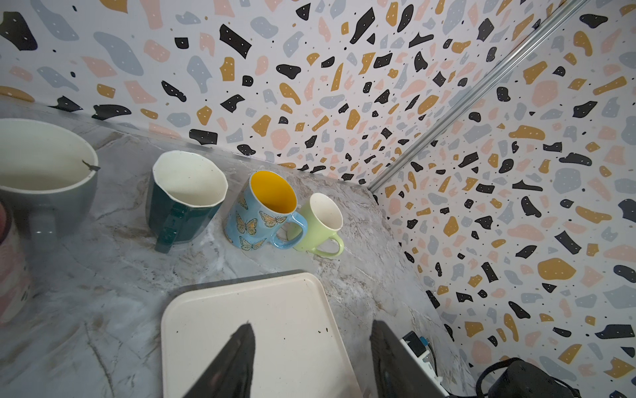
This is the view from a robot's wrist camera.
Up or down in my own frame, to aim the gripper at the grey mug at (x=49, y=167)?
Up
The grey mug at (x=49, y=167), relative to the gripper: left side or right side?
left
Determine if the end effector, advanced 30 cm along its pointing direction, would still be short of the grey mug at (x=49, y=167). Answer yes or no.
No
